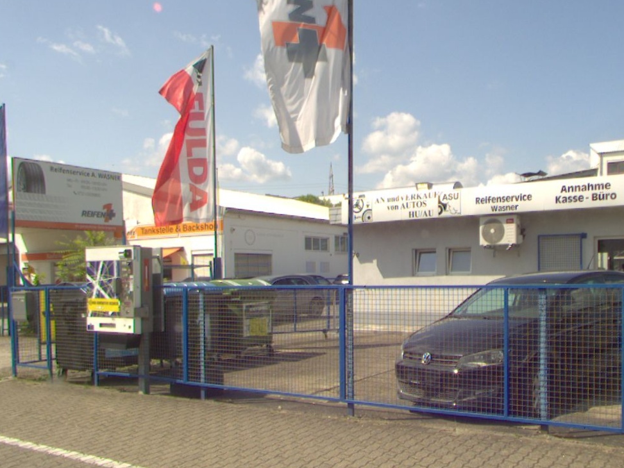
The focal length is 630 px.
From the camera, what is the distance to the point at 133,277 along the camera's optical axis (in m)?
7.75

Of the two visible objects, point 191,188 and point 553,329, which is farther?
point 191,188

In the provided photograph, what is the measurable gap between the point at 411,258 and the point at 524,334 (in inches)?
442

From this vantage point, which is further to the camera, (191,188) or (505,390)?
(191,188)

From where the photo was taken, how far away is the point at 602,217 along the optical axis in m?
13.5

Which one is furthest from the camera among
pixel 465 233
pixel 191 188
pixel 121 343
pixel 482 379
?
pixel 465 233

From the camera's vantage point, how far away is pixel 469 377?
5534 mm

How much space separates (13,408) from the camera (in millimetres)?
7263

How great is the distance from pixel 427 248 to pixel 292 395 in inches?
353

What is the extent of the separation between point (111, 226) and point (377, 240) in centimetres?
765

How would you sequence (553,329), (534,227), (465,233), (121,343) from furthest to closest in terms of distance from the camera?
(465,233), (534,227), (121,343), (553,329)

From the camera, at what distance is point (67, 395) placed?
789cm

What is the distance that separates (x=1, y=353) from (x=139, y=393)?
6.69 metres

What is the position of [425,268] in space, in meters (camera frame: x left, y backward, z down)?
(-3.58, -19.48, 1.02)

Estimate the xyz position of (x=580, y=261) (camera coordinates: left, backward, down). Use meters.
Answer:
(-6.07, -13.69, 0.59)

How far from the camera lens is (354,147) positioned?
637cm

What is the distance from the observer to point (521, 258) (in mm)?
14539

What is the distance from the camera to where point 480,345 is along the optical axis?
5.49 metres

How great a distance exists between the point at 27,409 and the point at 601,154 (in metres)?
76.0

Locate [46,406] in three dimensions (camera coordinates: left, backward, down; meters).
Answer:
(2.97, -7.29, 1.87)

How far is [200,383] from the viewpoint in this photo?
752cm

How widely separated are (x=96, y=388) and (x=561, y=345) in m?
6.06

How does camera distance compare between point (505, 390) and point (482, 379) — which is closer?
point (505, 390)
